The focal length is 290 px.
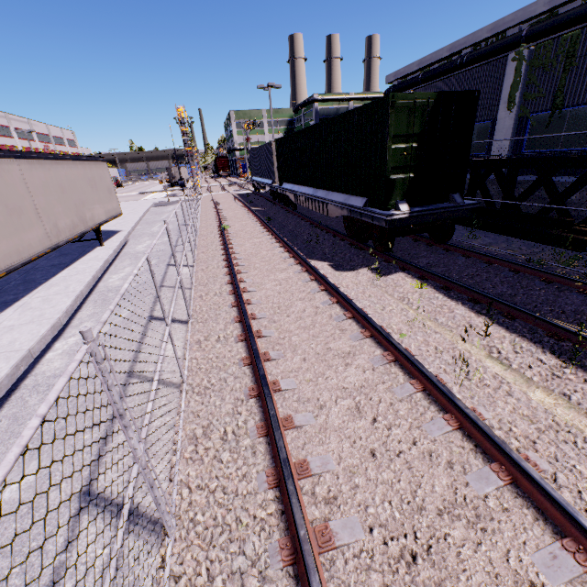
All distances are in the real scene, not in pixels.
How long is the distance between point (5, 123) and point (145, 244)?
66472mm

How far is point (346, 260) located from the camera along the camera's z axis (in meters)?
9.13

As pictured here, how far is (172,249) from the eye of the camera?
5664 millimetres

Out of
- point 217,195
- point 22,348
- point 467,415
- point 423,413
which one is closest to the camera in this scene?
point 467,415

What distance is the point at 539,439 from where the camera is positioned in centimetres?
314

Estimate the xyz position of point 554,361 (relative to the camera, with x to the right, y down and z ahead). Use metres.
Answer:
(3.74, 0.98, 4.21)

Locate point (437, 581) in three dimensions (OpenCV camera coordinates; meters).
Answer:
(1.06, 2.12, 2.15)

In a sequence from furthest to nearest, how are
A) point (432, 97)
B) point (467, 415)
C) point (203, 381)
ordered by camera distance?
1. point (432, 97)
2. point (203, 381)
3. point (467, 415)

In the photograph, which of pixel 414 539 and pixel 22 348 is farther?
pixel 22 348

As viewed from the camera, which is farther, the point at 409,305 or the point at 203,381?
the point at 409,305

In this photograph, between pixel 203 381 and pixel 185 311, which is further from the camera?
pixel 185 311

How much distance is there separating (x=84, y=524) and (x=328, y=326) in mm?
4104

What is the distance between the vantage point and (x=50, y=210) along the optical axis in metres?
9.45

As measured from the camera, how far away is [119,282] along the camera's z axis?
10133mm

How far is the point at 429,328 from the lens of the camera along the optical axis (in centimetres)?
537

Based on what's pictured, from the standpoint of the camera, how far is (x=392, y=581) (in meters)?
2.18

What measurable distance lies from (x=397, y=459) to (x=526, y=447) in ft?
4.39

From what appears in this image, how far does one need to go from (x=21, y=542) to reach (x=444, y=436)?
14.1 ft

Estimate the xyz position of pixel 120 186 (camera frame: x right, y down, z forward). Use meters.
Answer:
(-43.26, -26.74, 73.44)

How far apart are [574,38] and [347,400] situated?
1618 cm

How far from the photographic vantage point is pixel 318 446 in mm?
3236

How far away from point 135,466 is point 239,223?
1472 centimetres

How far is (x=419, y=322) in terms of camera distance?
5086 millimetres
